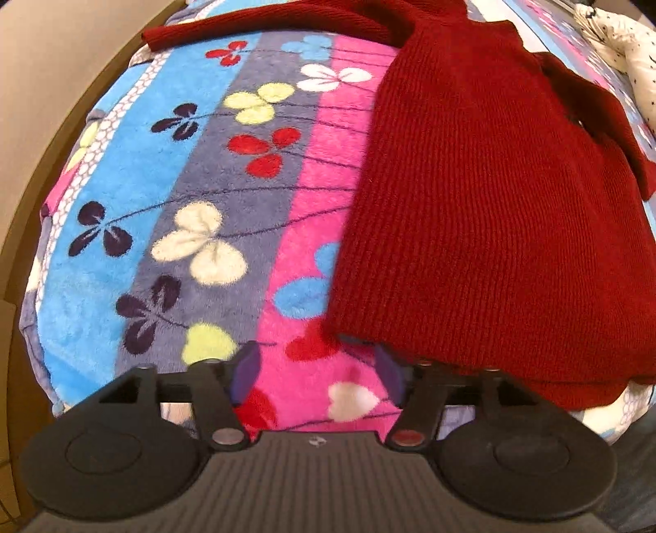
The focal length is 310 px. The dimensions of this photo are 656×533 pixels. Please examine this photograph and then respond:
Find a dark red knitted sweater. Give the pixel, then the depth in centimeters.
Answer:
[483, 197], 22.7 centimeters

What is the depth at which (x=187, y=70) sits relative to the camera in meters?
0.274

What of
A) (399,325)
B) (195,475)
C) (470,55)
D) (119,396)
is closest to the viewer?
(195,475)

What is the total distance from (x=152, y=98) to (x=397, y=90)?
26.3 centimetres

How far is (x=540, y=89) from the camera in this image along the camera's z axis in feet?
1.021

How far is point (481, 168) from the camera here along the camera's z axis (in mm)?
240

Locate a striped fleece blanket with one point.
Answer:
(172, 230)

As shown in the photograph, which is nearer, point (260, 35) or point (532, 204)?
point (532, 204)

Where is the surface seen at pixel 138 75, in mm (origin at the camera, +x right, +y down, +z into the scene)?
(-226, -248, 271)

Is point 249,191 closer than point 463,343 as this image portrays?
No

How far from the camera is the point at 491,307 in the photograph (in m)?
0.197

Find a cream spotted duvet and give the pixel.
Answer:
(619,49)

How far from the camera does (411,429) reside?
0.205 ft

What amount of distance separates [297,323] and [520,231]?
20.1 centimetres

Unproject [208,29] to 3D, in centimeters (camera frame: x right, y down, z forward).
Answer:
(-14.8, -32.5, 28.7)

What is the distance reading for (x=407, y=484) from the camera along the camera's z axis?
0.045m

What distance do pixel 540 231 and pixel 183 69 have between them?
0.418 m

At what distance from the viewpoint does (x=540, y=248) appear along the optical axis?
21.7 cm

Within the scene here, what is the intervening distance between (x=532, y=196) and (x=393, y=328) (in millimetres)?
202

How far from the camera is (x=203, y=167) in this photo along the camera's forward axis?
0.230m
